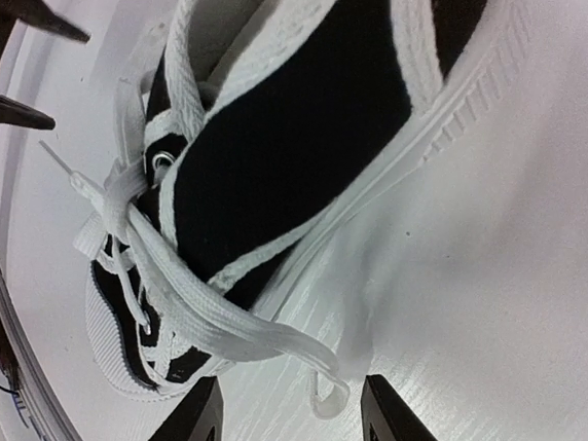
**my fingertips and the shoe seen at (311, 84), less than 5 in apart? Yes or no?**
Yes

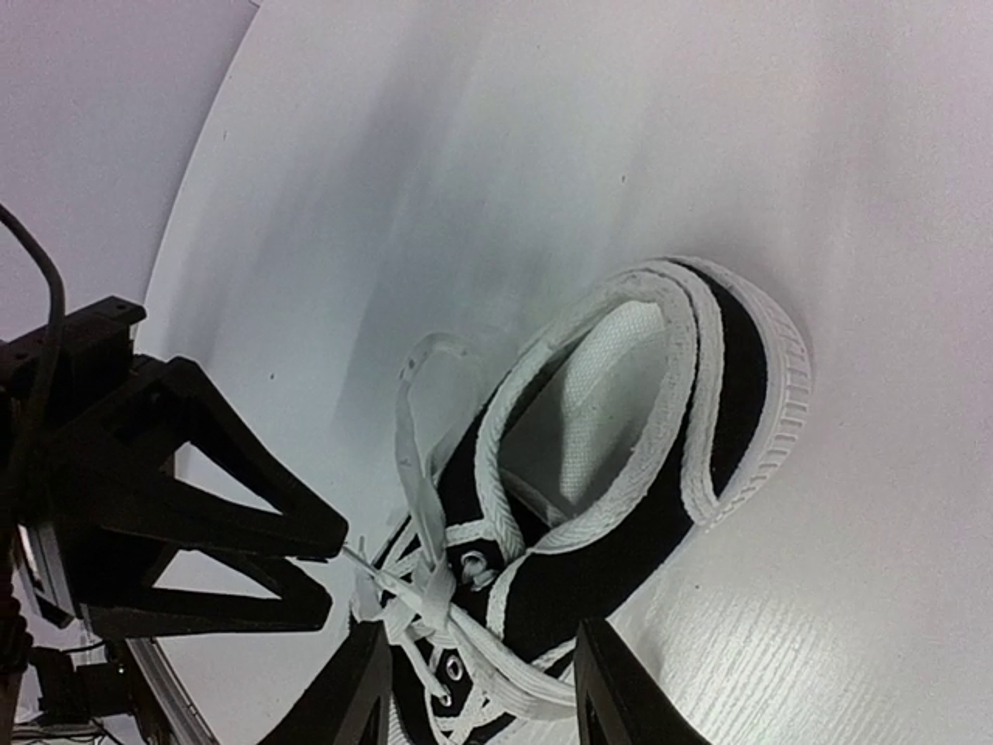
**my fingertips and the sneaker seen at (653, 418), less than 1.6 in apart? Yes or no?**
No

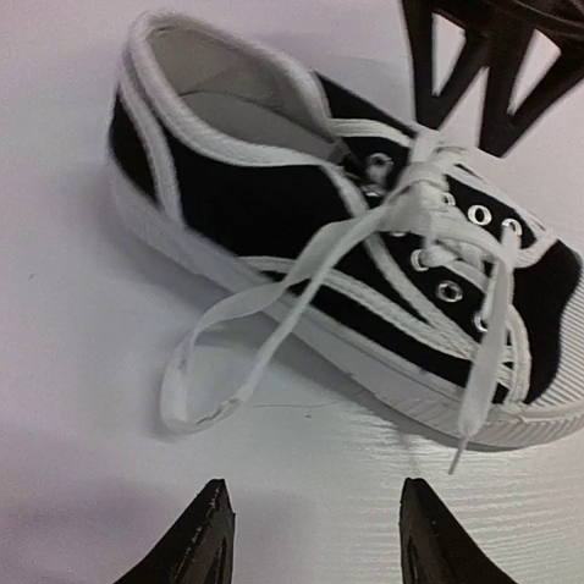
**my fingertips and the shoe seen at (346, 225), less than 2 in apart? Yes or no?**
No

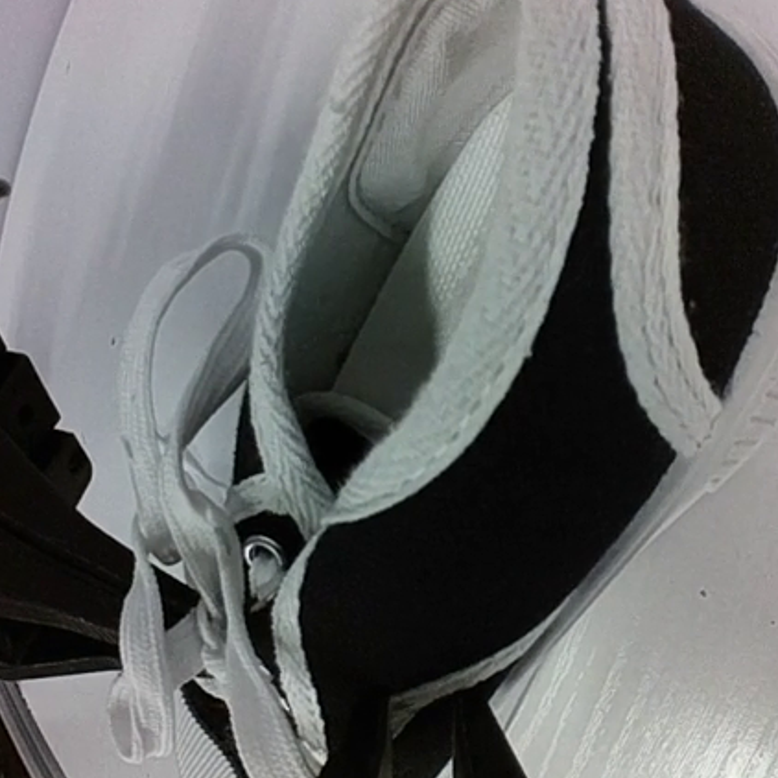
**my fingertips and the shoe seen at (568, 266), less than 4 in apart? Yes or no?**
Yes

